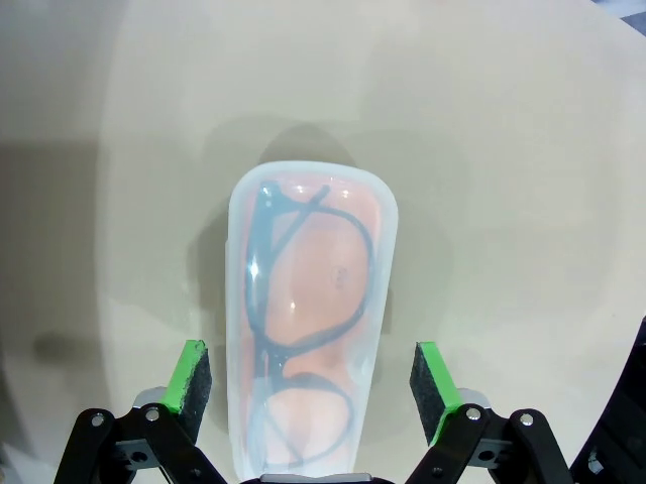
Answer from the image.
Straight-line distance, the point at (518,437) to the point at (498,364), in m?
~0.109 m
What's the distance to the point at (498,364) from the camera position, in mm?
~177 mm
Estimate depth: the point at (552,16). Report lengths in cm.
~12.5 cm
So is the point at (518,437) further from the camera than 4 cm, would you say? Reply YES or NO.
YES
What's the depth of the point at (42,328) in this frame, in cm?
~15.6 cm
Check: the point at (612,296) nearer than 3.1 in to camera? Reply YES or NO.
NO
